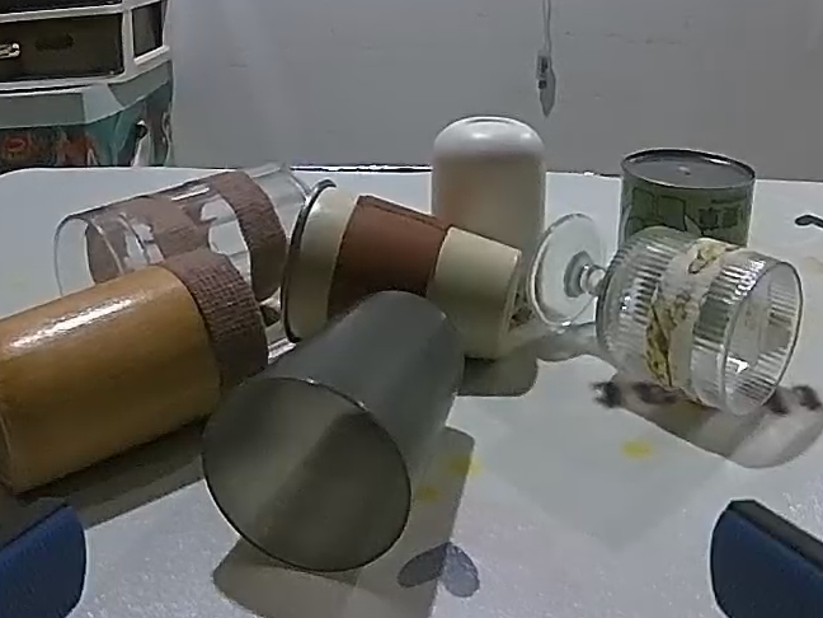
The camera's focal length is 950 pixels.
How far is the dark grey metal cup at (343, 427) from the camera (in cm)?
31.4
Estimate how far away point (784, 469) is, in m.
0.370
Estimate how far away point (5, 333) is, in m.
0.342
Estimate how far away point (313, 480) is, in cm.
31.0
